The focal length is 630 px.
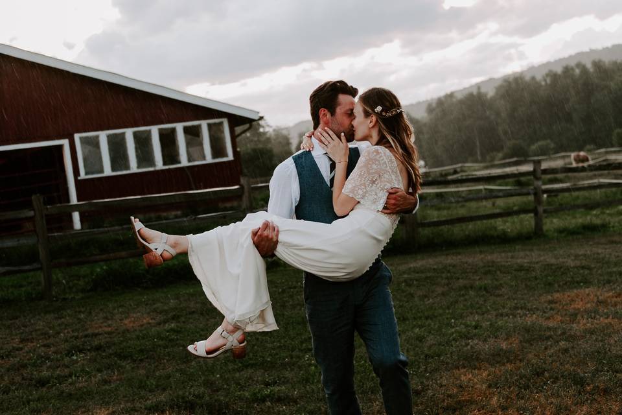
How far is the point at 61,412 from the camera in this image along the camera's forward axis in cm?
480

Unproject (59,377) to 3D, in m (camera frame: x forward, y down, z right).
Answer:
(5.66, 1.54, -2.28)

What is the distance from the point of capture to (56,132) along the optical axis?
17.4 m

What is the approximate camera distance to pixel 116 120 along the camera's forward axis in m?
17.8

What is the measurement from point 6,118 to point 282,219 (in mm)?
16213

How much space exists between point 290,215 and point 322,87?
693 millimetres

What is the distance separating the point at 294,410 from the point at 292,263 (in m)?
1.89

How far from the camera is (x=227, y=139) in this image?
738 inches

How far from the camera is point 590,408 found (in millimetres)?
4184

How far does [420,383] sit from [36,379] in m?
3.39

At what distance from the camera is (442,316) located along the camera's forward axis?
6.83 meters

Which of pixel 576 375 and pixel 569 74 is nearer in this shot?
pixel 576 375

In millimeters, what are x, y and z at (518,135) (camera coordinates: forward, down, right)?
(75125, -8664, 24828)

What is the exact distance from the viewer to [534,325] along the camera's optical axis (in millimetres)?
6152

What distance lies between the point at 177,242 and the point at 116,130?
618 inches

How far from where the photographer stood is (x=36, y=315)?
826 centimetres

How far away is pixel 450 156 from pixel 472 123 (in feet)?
16.7

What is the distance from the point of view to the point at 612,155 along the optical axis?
28578 mm

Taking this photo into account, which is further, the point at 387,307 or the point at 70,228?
the point at 70,228

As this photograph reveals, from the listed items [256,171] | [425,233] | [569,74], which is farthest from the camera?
[569,74]

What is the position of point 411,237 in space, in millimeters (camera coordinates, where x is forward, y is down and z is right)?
(11758, 553, 1879)

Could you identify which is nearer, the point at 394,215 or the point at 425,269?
the point at 394,215

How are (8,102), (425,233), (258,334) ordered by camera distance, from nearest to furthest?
1. (258,334)
2. (425,233)
3. (8,102)
